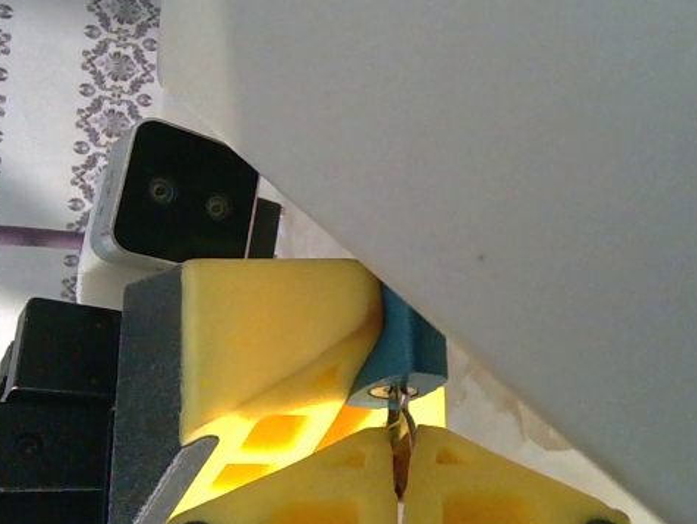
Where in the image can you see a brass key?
[396,414]

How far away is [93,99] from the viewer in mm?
616

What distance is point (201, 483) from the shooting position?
0.102 meters

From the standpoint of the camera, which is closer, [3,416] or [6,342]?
[3,416]

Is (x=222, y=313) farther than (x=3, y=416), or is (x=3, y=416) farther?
(x=3, y=416)

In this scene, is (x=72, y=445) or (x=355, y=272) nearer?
(x=355, y=272)

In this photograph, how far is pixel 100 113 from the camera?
2.036ft

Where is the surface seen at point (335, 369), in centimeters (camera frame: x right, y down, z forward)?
(-0.2, 1.8, 9.8)

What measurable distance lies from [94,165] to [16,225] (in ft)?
0.317

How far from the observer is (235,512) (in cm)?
6.8

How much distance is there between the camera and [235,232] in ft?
0.617

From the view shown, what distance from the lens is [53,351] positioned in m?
0.142

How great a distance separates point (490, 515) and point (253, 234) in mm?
138

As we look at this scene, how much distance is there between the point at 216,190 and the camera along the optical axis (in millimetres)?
187

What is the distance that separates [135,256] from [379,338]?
0.320 feet

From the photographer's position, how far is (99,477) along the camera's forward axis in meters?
0.137

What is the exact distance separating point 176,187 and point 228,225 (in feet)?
0.064

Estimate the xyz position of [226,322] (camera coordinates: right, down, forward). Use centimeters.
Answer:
(-2.0, 1.0, 10.0)
